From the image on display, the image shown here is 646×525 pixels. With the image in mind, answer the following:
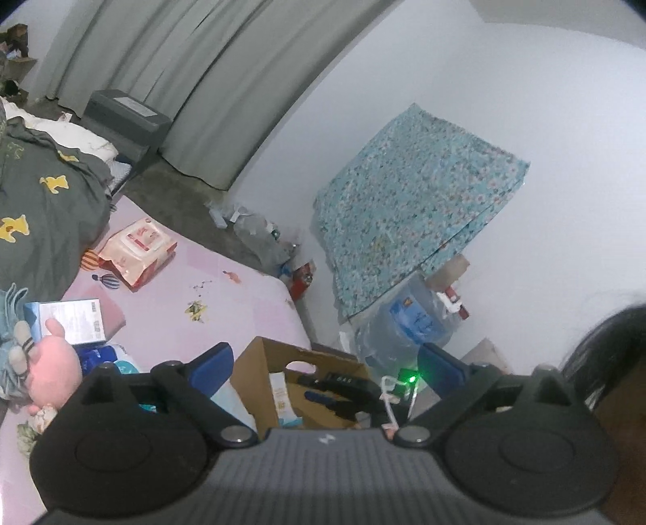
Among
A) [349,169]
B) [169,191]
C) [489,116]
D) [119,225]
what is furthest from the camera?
[349,169]

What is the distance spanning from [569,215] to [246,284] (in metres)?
1.211

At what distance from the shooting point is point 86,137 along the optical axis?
1.835ft

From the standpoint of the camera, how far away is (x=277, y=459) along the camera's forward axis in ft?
0.172

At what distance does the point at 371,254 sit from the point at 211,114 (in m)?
1.641

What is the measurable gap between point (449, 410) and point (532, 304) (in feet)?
3.627

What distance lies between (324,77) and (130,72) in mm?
1529

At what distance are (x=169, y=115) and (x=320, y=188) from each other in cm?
137.4

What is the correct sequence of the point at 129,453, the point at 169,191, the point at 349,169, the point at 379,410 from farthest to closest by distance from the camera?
1. the point at 349,169
2. the point at 169,191
3. the point at 379,410
4. the point at 129,453

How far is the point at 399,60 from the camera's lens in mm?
1777

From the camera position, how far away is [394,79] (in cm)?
186.4

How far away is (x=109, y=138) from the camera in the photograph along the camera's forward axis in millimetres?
1351

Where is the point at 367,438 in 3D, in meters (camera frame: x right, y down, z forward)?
(0.009, 0.036, 0.060)

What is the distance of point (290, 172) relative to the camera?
2.179 m

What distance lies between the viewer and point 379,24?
5.294 ft

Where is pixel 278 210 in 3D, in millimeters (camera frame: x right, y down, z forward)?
(-379, -523, 2331)

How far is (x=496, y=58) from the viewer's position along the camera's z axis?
1.397 meters

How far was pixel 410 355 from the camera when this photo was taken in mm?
1037

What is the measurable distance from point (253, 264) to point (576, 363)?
177.6cm

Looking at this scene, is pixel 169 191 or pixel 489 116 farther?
pixel 169 191

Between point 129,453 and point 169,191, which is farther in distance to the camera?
point 169,191

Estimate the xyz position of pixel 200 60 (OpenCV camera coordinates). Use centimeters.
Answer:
(-94.2, -162.3, 168.7)

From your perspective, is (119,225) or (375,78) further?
(375,78)
